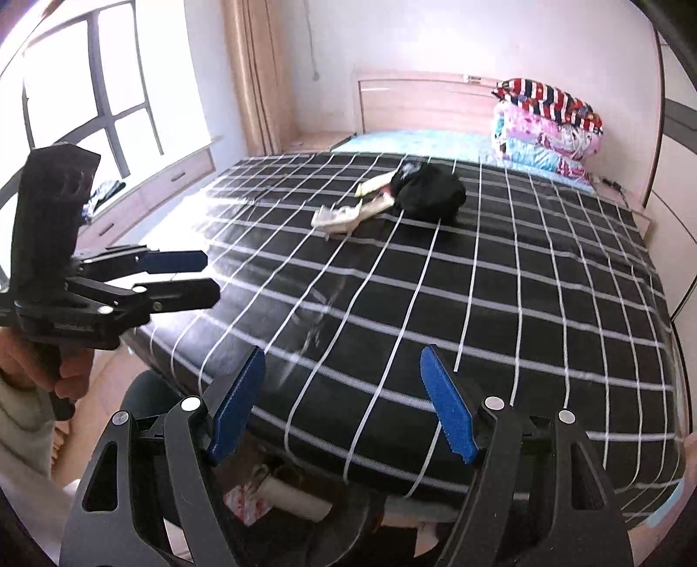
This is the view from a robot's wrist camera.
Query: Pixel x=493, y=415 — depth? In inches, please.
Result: 2.5 inches.
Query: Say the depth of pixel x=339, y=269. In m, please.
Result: 0.269 metres.
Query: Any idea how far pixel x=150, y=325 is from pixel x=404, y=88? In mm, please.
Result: 2033 millimetres.
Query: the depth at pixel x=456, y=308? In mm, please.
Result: 214 millimetres.
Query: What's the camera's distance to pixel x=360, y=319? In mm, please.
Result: 222 millimetres.
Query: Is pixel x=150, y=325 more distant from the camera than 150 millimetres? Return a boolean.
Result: True
